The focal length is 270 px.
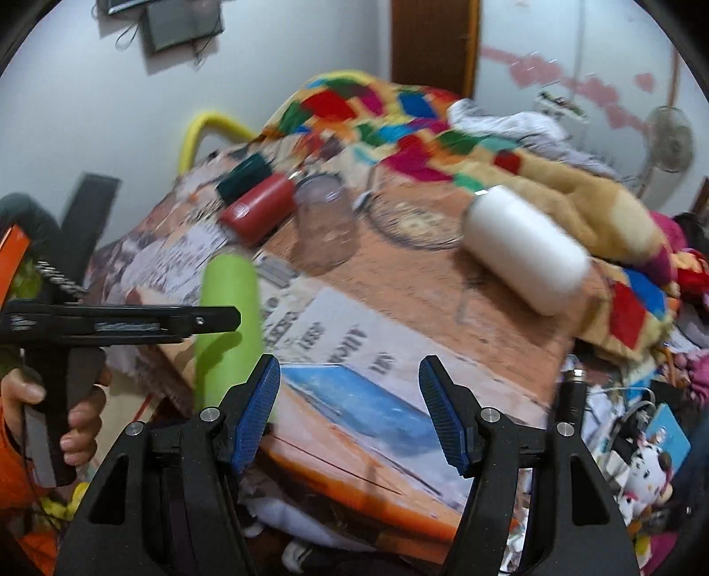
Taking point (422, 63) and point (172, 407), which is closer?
point (172, 407)

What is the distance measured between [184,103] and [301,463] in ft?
4.92

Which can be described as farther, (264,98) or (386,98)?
(264,98)

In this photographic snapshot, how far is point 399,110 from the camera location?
2.578 feet

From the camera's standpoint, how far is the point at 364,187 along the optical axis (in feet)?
1.78

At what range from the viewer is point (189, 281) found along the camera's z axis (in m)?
0.32

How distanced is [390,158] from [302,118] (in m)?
0.32

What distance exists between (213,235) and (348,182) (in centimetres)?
30.5

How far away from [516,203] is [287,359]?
0.27m

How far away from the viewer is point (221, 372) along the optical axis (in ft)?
0.58

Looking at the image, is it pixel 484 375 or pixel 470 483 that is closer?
pixel 470 483

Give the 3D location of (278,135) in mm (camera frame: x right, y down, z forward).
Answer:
(-224, -522, 780)

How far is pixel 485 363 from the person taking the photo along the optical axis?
225 mm

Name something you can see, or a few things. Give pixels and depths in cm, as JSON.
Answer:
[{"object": "colourful quilt", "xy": [399, 119], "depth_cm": 77.1}, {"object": "green cup", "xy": [231, 284], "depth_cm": 22.1}]

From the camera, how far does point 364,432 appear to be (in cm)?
20.4

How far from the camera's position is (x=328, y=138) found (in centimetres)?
55.3

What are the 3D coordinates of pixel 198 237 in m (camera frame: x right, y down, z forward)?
(-0.225, -0.085, 0.370)

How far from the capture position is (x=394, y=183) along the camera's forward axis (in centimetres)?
52.8
